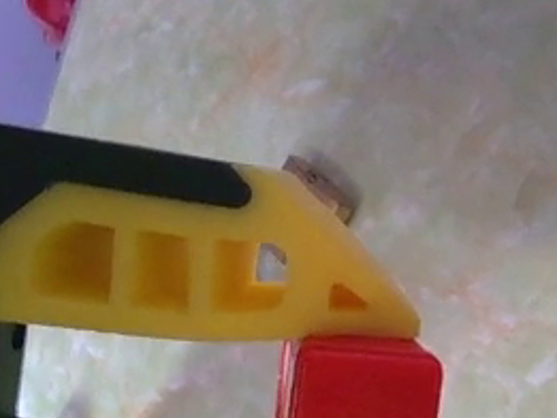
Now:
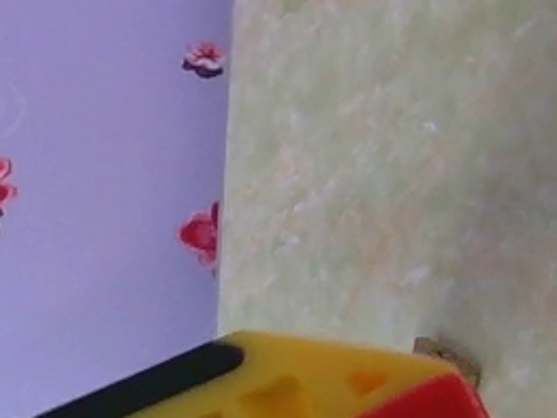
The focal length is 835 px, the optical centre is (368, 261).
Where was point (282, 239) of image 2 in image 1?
[152, 23]
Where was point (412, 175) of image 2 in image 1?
out of view
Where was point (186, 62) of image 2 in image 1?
out of view
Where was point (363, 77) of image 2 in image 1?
out of view
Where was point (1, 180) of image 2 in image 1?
out of view
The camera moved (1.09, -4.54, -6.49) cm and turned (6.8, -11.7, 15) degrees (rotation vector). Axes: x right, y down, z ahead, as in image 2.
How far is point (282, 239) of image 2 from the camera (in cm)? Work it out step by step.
Same point in image 1: (152, 23)
Lens distortion: small
Without the rotation = (152, 23) rotated by (-6.8, 11.7, -15) degrees = (290, 171)
Parallax in y = 171 - 239 = -68 px
Pixels from centre = 171 - 261 = -90 px
Depth = (focal length × move down - pixels from centre × move ahead) / parallax = (835 × (-4.54) - (-90) × (-6.49)) / (-68) = (-3790.9 - 584.1) / (-68) = -4375 / (-68) = 64.3 cm
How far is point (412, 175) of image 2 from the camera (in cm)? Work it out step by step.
Same point in image 1: out of view, so can't triangulate
Depth by eye ≈ 49.7 cm
